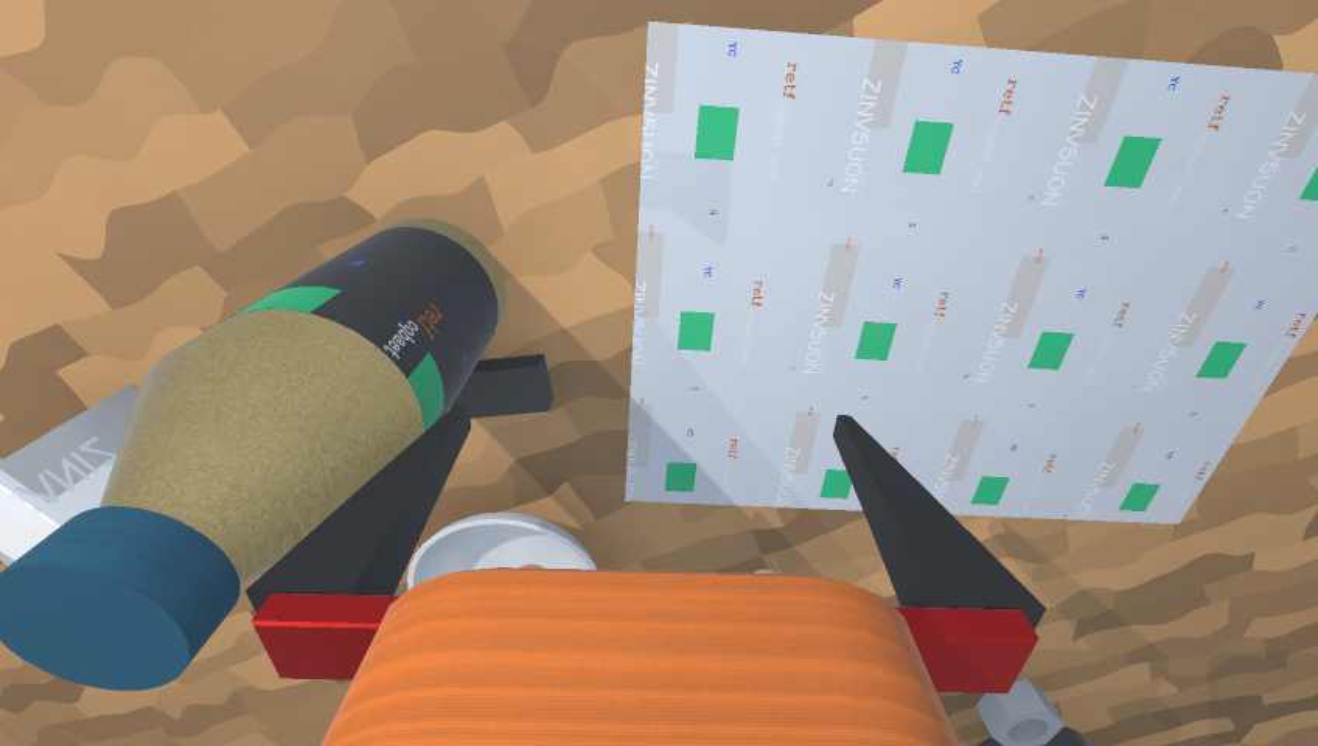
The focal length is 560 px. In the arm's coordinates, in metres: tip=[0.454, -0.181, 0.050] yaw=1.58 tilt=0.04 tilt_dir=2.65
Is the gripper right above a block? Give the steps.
Block: at (507, 387)
Going straight down, the gripper lands at: (652, 293)
Gap right in the picture ≈ -0.062 m
Gap up in the picture ≈ -0.040 m
Picture right, in the arm's axes = (cos(yaw), sin(yaw)) = (cos(1.58), sin(1.58)) = (-0.009, 1.000)
Picture up, in the arm's axes = (-sin(yaw), cos(yaw)) = (-1.000, -0.009)
Move = gap right × picture right + gap up × picture up = -0.062 × (-0.009, 1.000) + (-0.040) × (-1.000, -0.009) = (0.041, -0.062) m
Goal = tip + move = (0.454, -0.181) + (0.041, -0.062) = (0.495, -0.243) m
Distance to move = √(0.041² + (-0.062)²) = 0.074 m
Lined up (within 0.02 m)? 0.074 ≥ 0.02, so no
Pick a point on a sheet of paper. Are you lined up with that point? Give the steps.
Sheet of paper: at (961, 269)
Going straight down, the gripper lands at: (652, 293)
Gap right in the picture ≈ 0.128 m
Gap up in the picture ≈ 0.013 m
Picture right, in the arm's axes = (cos(yaw), sin(yaw)) = (cos(1.58), sin(1.58)) = (-0.009, 1.000)
Picture up, in the arm's axes = (-sin(yaw), cos(yaw)) = (-1.000, -0.009)
Move = gap right × picture right + gap up × picture up = 0.128 × (-0.009, 1.000) + 0.013 × (-1.000, -0.009) = (-0.014, 0.128) m
Goal = tip + move = (0.454, -0.181) + (-0.014, 0.128) = (0.440, -0.053) m
Distance to move = √((-0.014)² + 0.128²) = 0.129 m
Lined up (within 0.02 m)? 0.129 ≥ 0.02, so no
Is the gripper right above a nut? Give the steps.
Nut: at (1020, 709)
Going straight down, the gripper lands at: (652, 293)
Gap right in the picture ≈ 0.234 m
Gap up in the picture ≈ -0.261 m
Picture right, in the arm's axes = (cos(yaw), sin(yaw)) = (cos(1.58), sin(1.58)) = (-0.009, 1.000)
Picture up, in the arm's axes = (-sin(yaw), cos(yaw)) = (-1.000, -0.009)
Move = gap right × picture right + gap up × picture up = 0.234 × (-0.009, 1.000) + (-0.261) × (-1.000, -0.009) = (0.259, 0.236) m
Goal = tip + move = (0.454, -0.181) + (0.259, 0.236) = (0.713, 0.055) m
Distance to move = √(0.259² + 0.236²) = 0.350 m
Lined up (within 0.02 m)? 0.350 ≥ 0.02, so no
